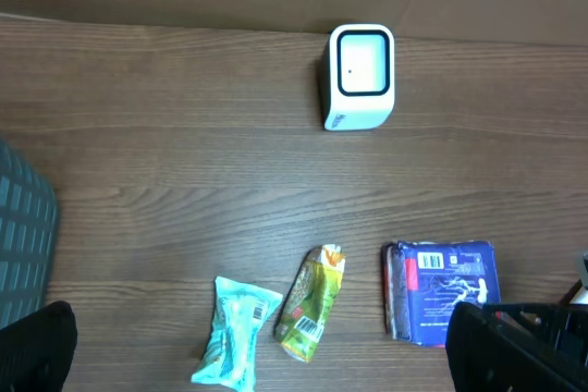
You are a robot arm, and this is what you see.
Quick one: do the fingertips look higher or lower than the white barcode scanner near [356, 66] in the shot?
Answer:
lower
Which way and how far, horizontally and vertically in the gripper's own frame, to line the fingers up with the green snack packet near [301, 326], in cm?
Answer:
5.1 centimeters right / 23.9 centimeters down
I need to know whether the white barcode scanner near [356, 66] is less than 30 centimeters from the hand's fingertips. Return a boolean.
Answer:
false
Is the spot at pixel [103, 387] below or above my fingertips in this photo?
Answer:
below
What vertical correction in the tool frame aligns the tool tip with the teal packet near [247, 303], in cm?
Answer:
23.4 centimeters down
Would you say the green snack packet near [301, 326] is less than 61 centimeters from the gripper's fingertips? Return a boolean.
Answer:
true
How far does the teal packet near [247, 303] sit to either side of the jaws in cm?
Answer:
1.1 centimeters left
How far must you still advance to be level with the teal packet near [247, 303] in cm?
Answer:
26.0 centimeters
